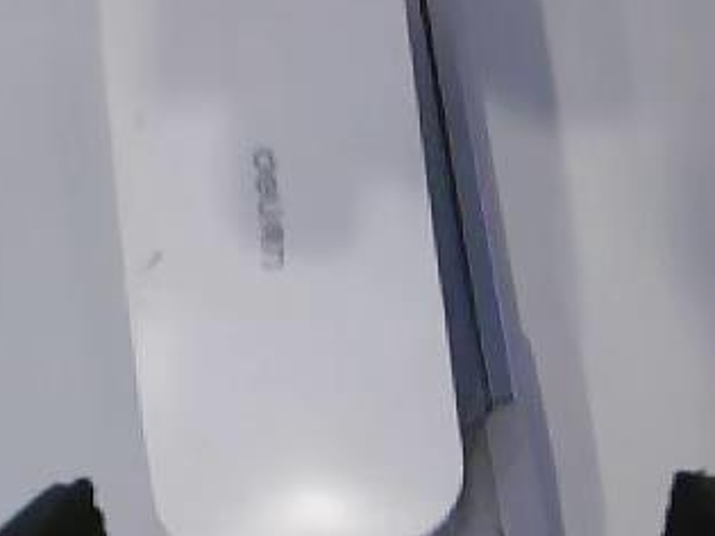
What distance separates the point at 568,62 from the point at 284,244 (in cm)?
7.9

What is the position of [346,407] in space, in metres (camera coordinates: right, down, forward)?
(-0.002, 0.026, 0.207)

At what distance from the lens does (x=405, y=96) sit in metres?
0.215

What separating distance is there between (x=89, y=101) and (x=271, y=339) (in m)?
0.078

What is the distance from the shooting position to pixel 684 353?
0.236m

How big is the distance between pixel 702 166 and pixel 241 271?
10.3cm

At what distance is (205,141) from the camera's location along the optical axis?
0.716 ft

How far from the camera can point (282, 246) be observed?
0.698 ft

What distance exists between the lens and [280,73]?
221 mm

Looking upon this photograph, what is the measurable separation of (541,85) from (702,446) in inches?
3.35

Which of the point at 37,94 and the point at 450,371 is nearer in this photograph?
the point at 450,371

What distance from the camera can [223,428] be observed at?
0.209 meters

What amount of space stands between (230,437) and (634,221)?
0.323ft

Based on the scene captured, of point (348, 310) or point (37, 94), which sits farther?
point (37, 94)

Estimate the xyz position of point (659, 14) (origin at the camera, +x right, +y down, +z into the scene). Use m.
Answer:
(0.066, -0.055, 0.244)

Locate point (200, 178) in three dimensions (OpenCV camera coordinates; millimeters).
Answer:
(-30, -17, 217)

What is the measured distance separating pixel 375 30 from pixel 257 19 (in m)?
0.024

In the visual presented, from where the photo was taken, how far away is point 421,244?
0.210 metres

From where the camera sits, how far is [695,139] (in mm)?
241

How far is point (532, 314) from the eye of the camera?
240 millimetres
